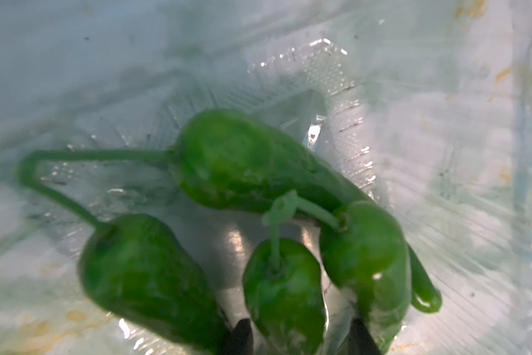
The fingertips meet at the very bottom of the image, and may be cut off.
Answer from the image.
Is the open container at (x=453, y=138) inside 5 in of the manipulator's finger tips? Yes
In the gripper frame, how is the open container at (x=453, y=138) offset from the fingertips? 2.5 in to the right; 1.8 in up; 1.8 in forward
